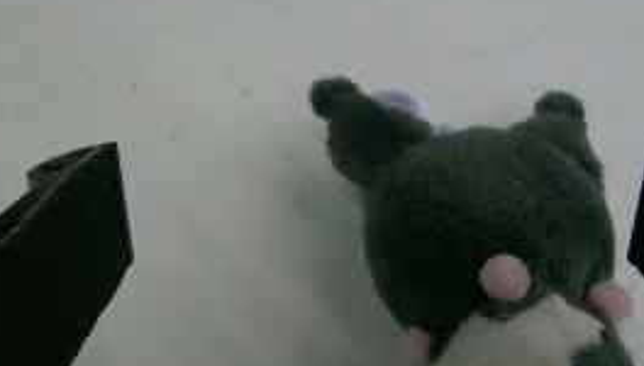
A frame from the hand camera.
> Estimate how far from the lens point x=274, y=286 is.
about 6.5 inches
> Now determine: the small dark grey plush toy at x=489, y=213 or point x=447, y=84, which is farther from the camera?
point x=447, y=84
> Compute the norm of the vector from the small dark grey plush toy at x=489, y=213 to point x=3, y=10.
about 8.9 inches
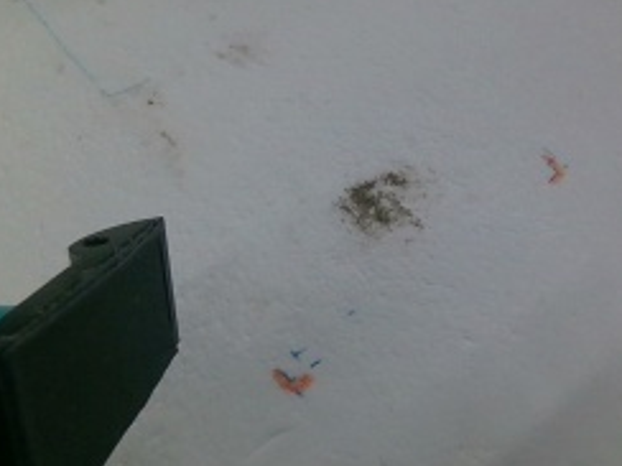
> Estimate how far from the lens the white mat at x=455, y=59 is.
about 7.3 inches
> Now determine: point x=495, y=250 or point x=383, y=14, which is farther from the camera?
point x=383, y=14
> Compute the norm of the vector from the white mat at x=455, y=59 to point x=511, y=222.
about 2.6 inches
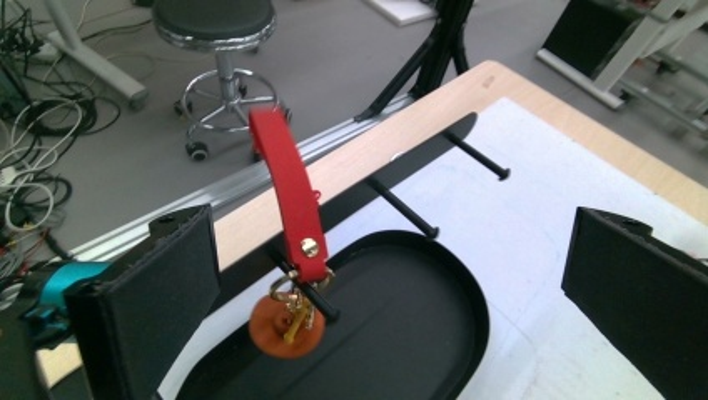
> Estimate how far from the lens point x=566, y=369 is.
about 13.2 inches
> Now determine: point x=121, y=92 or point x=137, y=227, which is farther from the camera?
point x=121, y=92
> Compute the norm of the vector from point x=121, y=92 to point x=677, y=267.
about 60.0 inches
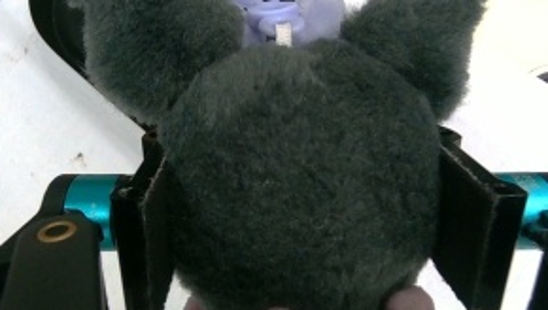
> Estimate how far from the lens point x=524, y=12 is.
about 12.3 inches
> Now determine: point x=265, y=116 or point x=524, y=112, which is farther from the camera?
point x=524, y=112
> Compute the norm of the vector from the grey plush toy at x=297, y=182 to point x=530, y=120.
about 10.9 inches
